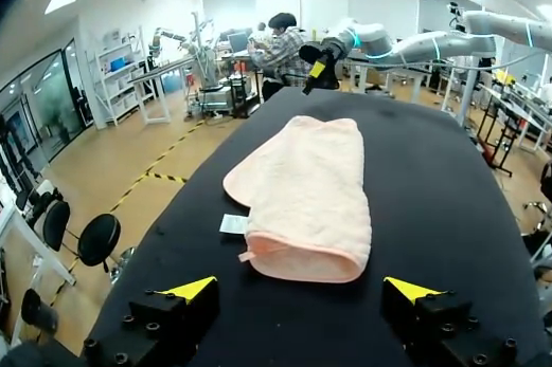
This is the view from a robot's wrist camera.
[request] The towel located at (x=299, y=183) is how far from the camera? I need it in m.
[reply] Approximately 0.341 m
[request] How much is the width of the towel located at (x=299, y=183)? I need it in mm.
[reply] Approximately 164 mm
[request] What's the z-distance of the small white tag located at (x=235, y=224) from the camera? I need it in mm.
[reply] Approximately 311 mm
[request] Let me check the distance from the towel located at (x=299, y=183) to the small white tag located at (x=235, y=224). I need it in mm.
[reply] Approximately 113 mm
